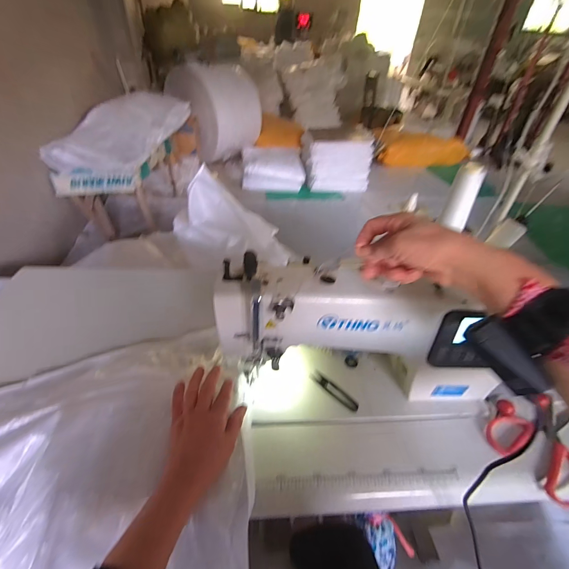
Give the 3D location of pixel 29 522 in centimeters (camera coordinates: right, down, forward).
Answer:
(-31.4, 29.2, 37.3)

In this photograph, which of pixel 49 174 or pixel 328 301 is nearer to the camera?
pixel 328 301

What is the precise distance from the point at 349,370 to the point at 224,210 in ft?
3.095

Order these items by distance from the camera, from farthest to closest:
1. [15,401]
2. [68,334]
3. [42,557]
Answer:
[68,334]
[15,401]
[42,557]

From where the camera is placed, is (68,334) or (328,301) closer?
(328,301)

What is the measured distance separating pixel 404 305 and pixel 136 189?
2013 millimetres

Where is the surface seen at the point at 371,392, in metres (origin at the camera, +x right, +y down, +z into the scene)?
(0.154, 0.190, 0.533)

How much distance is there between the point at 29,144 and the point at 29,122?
0.136 meters

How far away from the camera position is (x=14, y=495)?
39.0 cm

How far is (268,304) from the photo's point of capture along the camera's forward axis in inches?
15.15

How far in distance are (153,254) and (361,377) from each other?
1.256m

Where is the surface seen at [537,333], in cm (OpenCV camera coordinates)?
(21.9, 4.3, 26.3)

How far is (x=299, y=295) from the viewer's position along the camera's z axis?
385mm

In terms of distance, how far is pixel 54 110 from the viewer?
195.1cm

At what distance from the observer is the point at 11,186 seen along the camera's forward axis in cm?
159.7

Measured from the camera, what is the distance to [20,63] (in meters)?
1.641

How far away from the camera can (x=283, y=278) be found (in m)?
0.411

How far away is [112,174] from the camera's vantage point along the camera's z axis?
1882 millimetres

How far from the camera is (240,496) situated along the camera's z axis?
406 millimetres

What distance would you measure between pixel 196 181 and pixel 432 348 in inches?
43.12

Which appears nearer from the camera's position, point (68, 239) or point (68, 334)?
point (68, 334)

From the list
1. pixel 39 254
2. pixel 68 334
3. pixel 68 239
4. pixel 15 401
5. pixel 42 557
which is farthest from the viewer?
pixel 68 239

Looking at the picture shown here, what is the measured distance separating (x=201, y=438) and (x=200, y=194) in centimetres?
103.6
